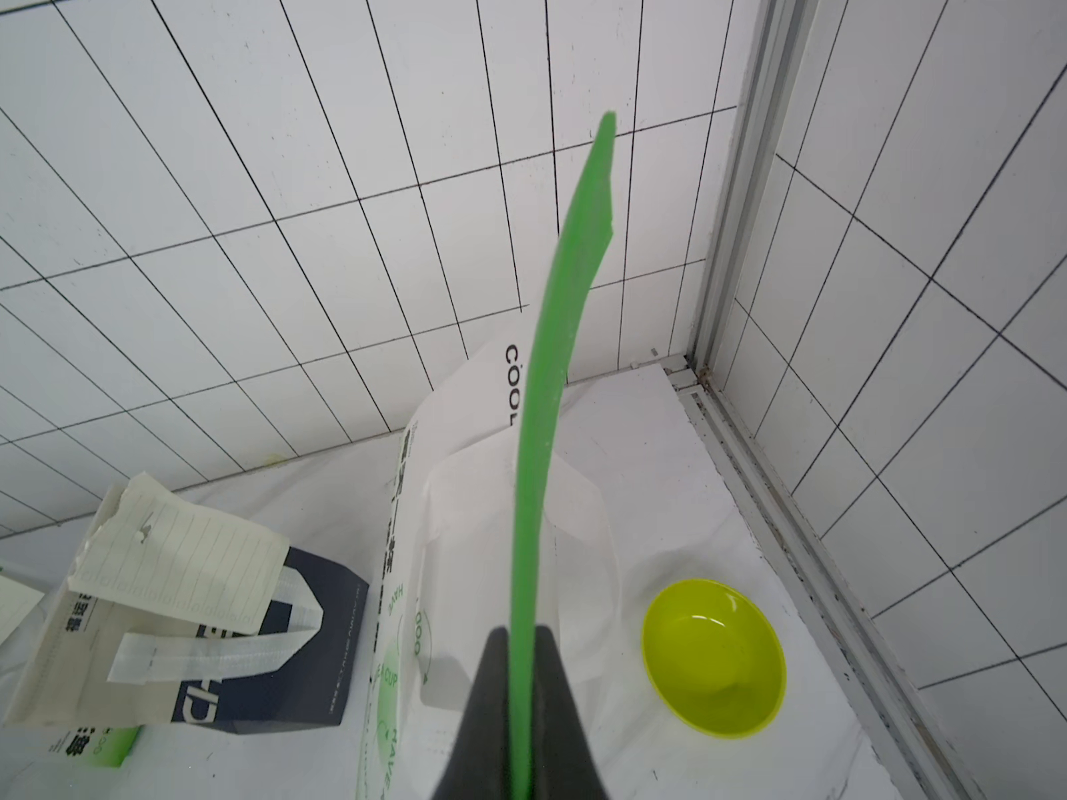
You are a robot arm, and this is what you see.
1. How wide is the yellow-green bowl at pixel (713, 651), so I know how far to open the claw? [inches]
4.3 in
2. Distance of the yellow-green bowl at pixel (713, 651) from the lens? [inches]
16.1 in
